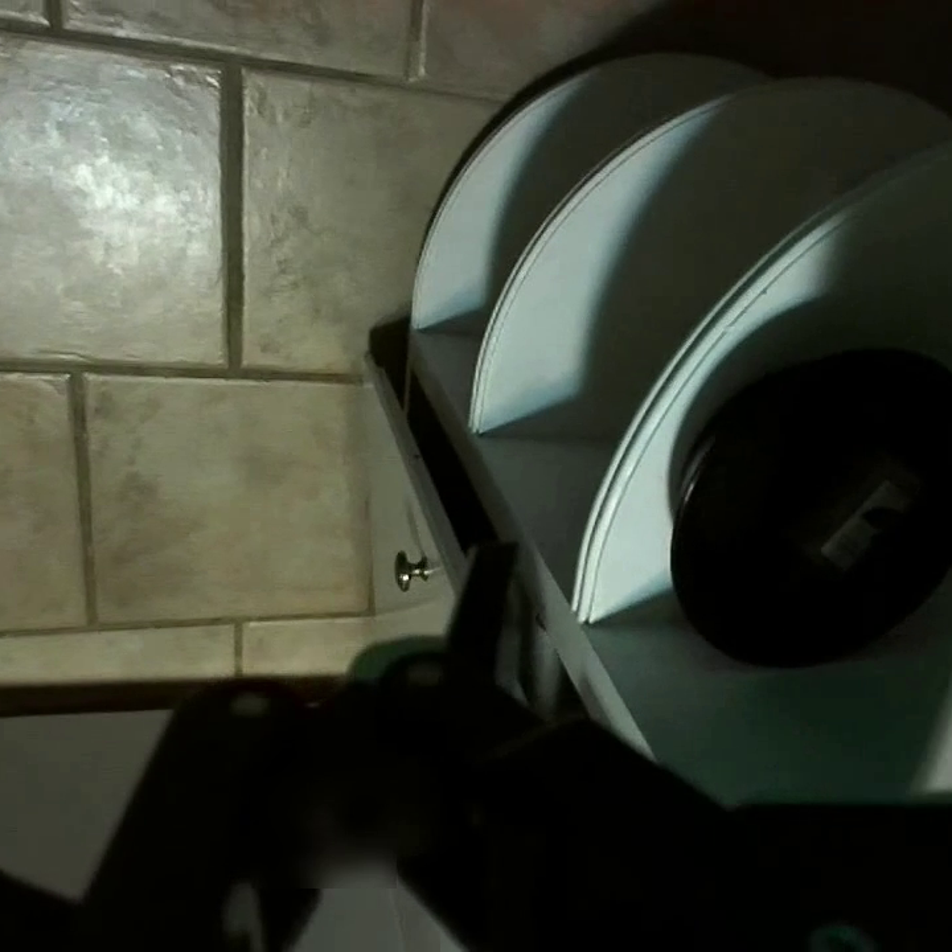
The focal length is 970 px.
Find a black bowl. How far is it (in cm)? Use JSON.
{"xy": [827, 508], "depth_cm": 51.1}
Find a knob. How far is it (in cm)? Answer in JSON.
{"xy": [411, 570], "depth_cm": 69.6}
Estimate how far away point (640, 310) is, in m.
0.753
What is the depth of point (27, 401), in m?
0.955
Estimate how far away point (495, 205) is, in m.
0.950
